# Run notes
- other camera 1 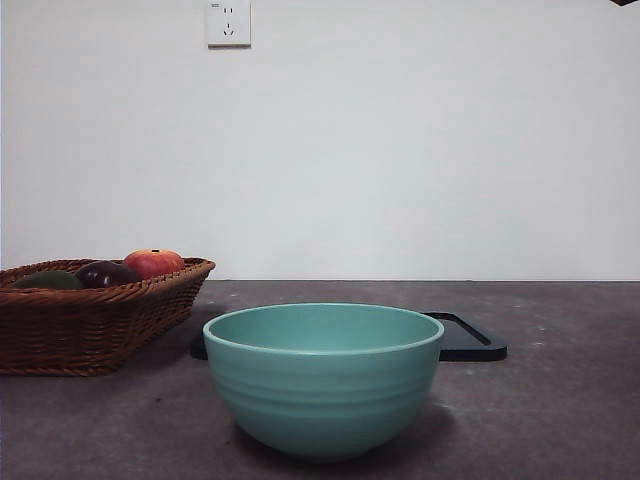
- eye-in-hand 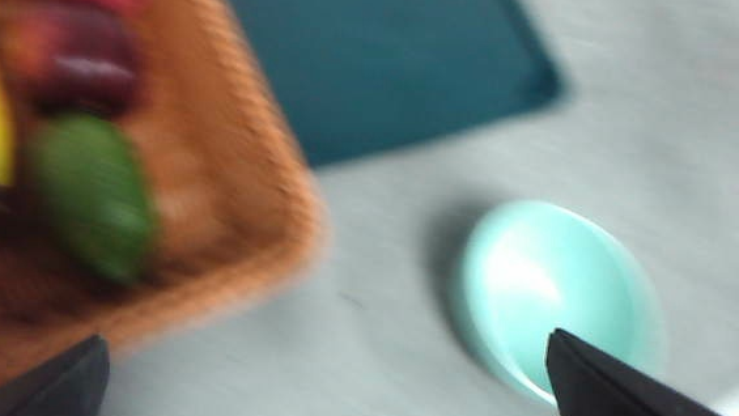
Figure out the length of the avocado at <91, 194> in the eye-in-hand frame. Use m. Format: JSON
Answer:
{"value_m": 0.091}
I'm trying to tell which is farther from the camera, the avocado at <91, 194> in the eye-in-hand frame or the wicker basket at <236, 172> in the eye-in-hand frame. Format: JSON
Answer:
{"value": "wicker basket"}
